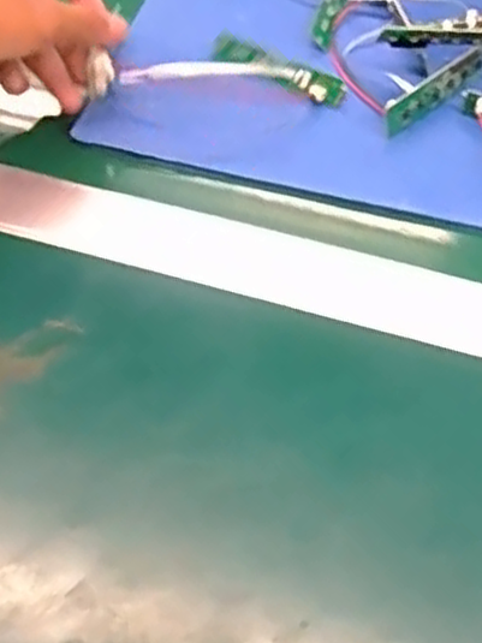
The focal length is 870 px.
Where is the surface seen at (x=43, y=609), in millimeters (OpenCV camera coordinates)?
(-78, 114, 352)

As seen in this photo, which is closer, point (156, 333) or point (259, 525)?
point (259, 525)

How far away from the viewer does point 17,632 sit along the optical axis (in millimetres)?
348

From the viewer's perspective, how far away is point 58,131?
1.600 ft

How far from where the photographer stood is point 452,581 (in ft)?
1.160

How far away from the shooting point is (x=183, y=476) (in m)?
0.383

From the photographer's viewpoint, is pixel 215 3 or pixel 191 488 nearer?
pixel 191 488

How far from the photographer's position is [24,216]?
49.6cm

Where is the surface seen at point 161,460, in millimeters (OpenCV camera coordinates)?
(-35, 61, 387)

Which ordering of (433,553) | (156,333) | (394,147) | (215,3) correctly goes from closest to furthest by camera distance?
(433,553) → (156,333) → (394,147) → (215,3)

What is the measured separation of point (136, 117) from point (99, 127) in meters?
0.021

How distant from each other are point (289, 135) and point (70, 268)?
0.142 metres

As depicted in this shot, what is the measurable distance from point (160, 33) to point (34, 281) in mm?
182

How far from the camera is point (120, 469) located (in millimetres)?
384

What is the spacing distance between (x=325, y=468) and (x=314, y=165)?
177 mm

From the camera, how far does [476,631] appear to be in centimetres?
34.4

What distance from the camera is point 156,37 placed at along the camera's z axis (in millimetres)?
515

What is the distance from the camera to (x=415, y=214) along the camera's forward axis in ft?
1.513

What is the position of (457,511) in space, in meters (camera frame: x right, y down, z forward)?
(0.091, 0.079, 0.366)

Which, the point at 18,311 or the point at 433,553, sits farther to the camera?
the point at 18,311

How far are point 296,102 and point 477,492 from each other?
0.239m

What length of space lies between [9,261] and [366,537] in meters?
0.222

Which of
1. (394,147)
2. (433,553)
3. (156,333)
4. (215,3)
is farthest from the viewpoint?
(215,3)
